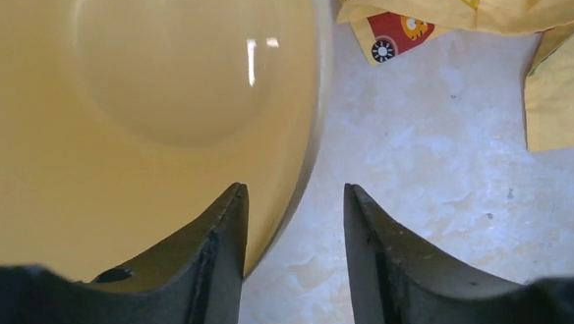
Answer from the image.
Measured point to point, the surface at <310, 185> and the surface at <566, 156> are 21.9 centimetres apart.
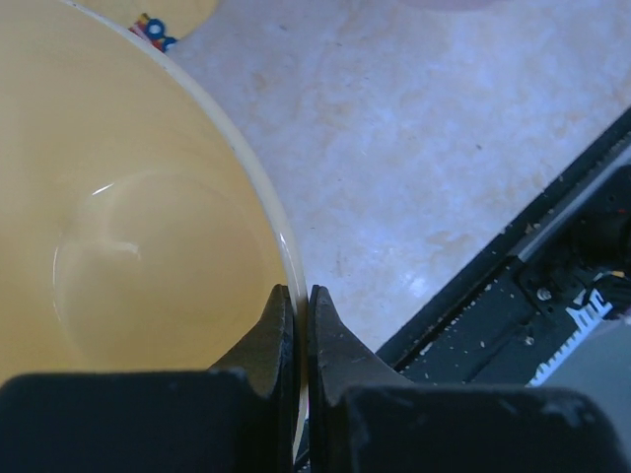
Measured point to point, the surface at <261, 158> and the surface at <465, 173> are 21.6 centimetres apart.
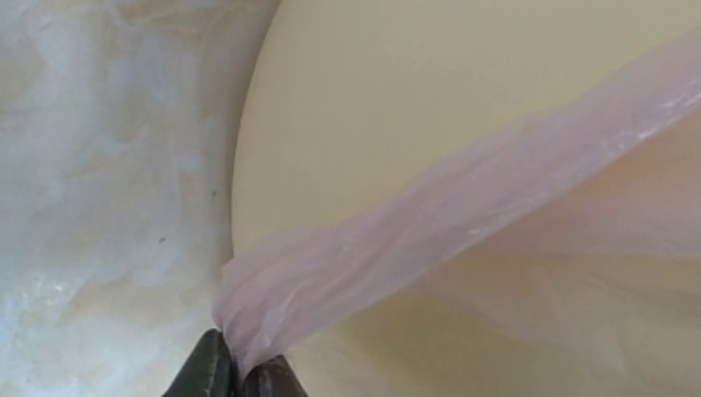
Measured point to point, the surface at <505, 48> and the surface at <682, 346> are 5.4 centimetres apart.
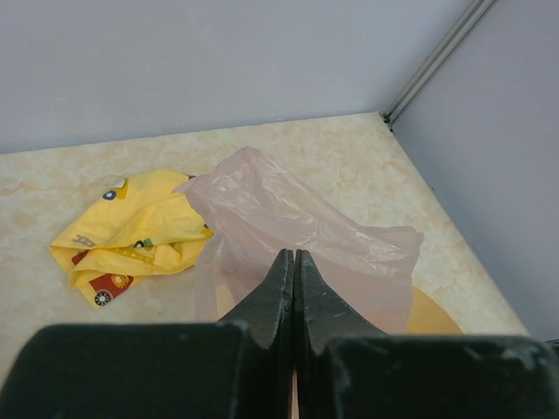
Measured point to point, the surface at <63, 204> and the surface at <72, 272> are 11.2 centimetres apart.
